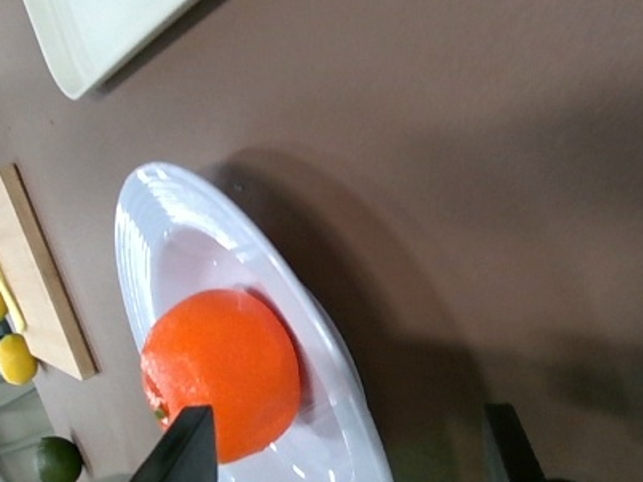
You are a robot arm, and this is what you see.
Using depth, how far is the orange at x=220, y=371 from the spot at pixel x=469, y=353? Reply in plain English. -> approx 0.106 m
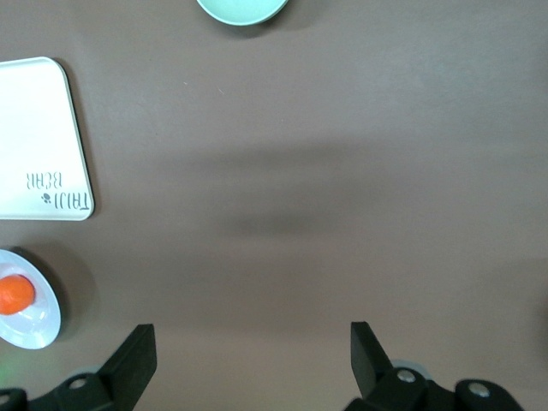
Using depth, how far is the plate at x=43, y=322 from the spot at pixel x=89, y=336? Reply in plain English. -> approx 0.096 m
